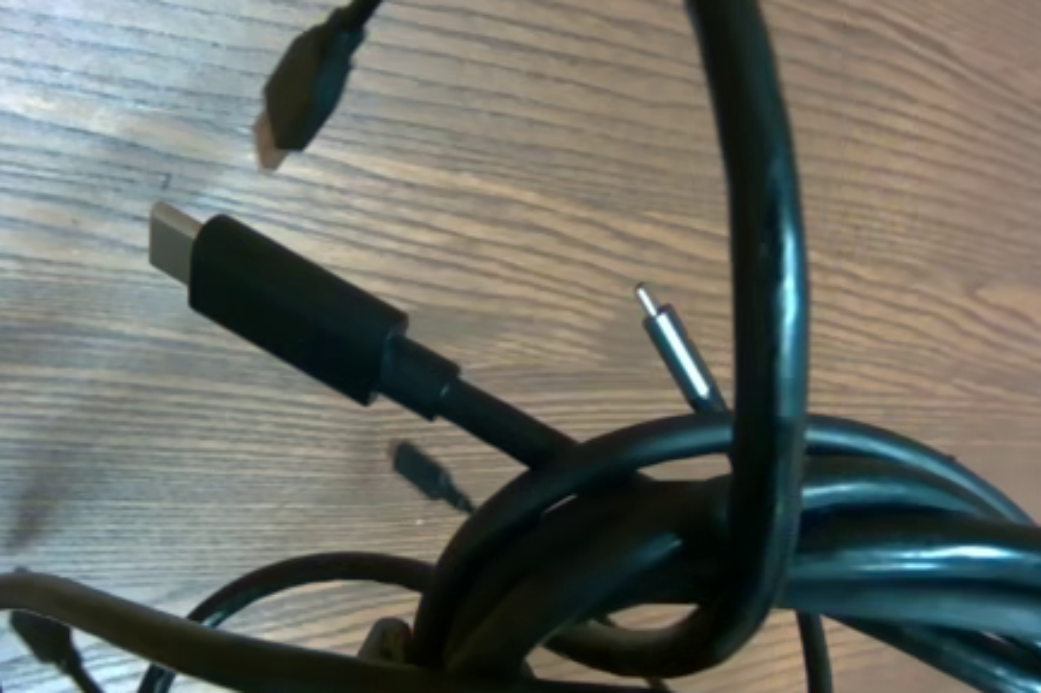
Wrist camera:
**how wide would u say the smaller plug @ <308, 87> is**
The smaller plug @ <308, 87> is roughly 2 cm across.

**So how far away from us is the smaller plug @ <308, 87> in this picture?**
From where the picture was taken, the smaller plug @ <308, 87> is about 27 cm away.

